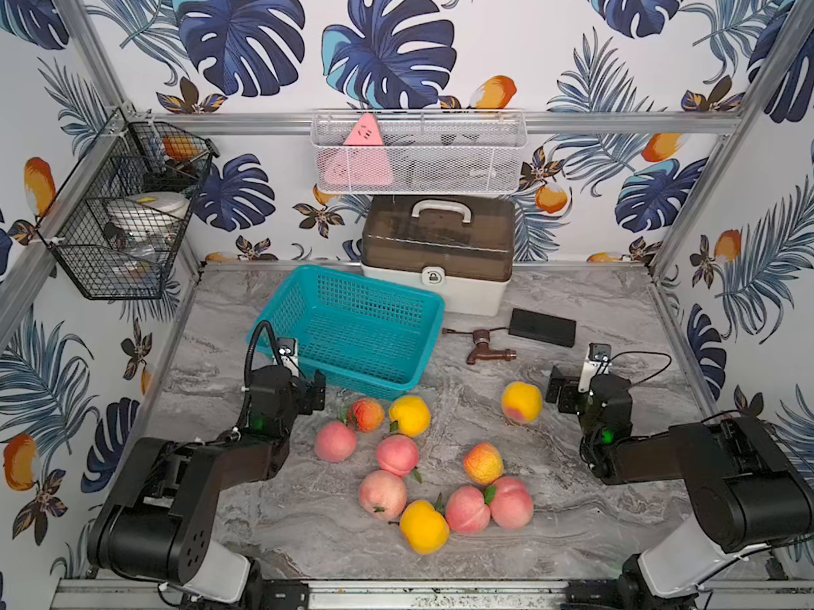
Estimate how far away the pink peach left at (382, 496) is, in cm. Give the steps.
Physical size ~ 8.6 cm
Edges: (382, 470), (382, 521)
Apparent size = 521 - 470 = 51 px
Focal length ~ 490 px
Distance = focal length * physical size / apparent size = 490 * 8.6 / 51 = 82.6 cm
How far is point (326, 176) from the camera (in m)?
0.919
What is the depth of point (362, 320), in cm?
111.9
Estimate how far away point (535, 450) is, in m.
0.932
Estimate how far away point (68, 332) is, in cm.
81.0
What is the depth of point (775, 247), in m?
0.875
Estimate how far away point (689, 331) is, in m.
1.150
